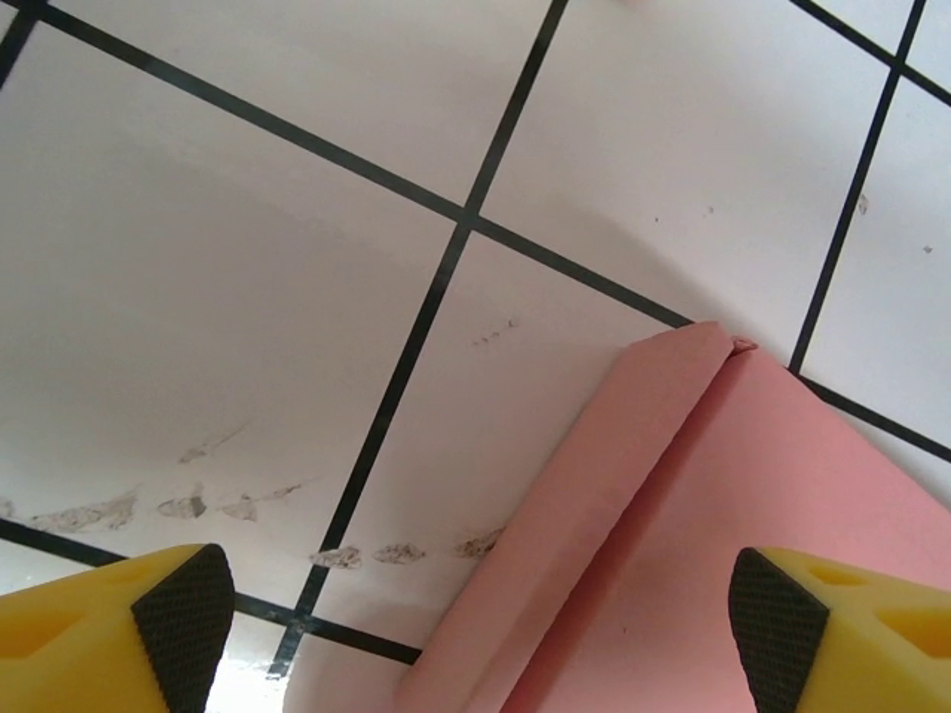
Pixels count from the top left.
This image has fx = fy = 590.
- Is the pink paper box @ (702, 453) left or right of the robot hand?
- Right, I think.
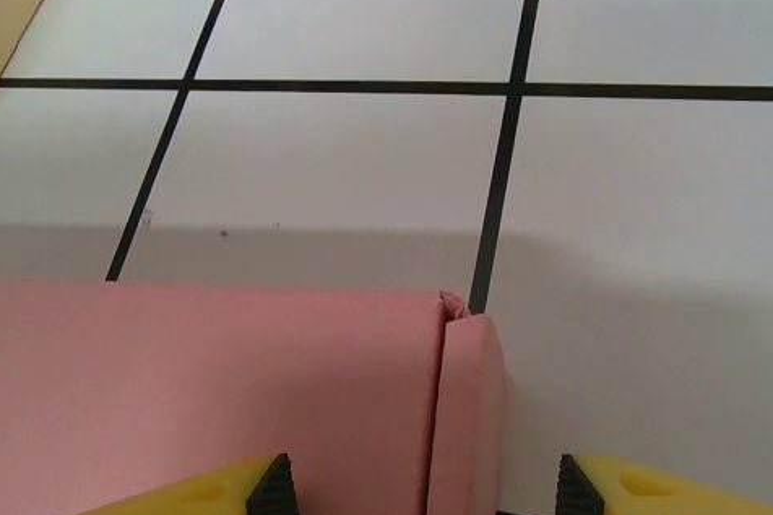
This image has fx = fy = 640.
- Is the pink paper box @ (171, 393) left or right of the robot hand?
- Left, I think.
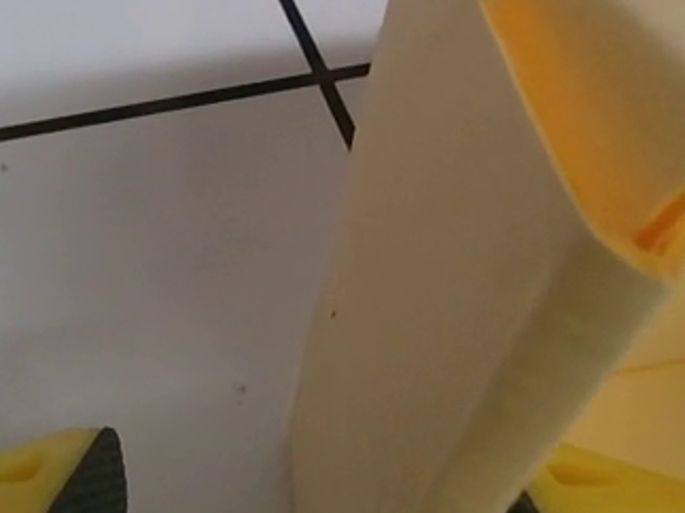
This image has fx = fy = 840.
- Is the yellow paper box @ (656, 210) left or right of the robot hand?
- Right, I think.
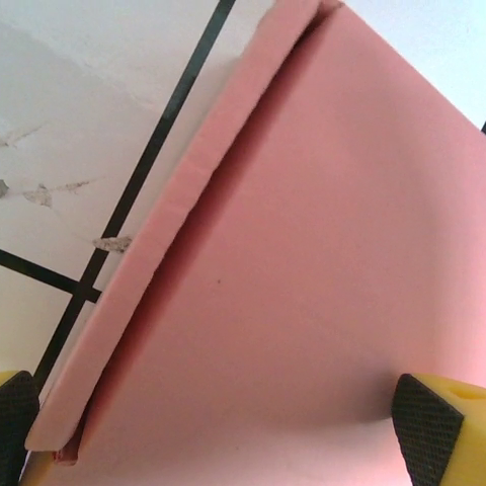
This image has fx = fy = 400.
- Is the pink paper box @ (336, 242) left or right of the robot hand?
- Right, I think.
